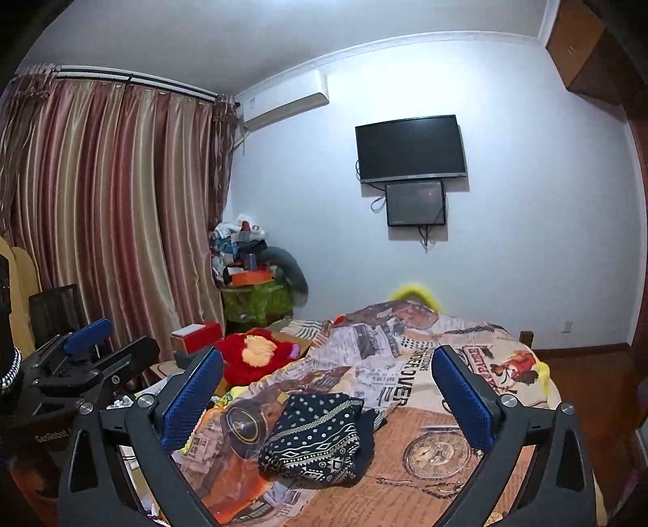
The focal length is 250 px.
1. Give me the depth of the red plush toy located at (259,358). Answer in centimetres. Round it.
80 cm
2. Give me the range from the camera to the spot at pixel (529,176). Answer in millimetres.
1162 mm
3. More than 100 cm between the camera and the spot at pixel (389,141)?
yes
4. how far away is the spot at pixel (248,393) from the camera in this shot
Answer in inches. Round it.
22 in
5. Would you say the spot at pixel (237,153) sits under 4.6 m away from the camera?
yes
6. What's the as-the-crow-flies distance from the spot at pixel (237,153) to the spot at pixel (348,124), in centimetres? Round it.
120 cm
